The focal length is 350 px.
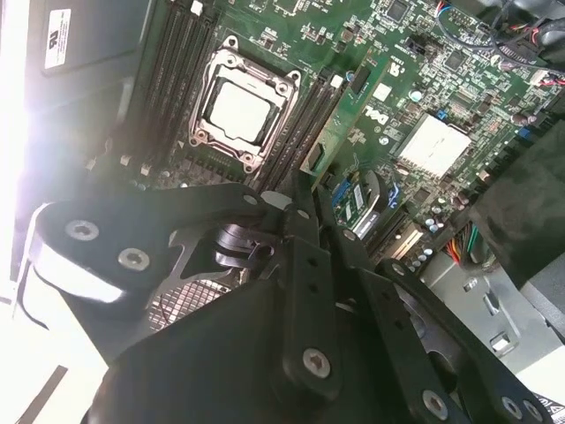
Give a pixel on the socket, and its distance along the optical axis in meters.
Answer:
(240, 108), 0.294 meters

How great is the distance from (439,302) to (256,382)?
0.074 meters

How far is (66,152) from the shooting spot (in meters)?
0.248

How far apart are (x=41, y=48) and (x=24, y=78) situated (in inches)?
0.69

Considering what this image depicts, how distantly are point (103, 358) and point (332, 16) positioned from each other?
0.267 meters

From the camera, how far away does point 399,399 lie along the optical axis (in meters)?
0.067

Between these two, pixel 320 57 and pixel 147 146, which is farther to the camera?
pixel 147 146

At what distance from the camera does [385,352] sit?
0.076m

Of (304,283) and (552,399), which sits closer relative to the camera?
(304,283)

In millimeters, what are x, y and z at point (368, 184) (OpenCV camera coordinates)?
(71, -20, 284)

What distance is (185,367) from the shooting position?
6.2 cm

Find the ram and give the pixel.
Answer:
[340, 124]

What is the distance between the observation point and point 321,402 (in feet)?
0.202

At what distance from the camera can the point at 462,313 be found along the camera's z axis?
0.295 meters

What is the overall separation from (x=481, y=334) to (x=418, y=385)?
24.3cm

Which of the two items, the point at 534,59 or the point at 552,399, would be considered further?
the point at 534,59

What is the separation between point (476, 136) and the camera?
29.3 cm

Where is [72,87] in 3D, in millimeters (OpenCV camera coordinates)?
(-130, -76, 216)

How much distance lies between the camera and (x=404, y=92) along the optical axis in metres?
0.281
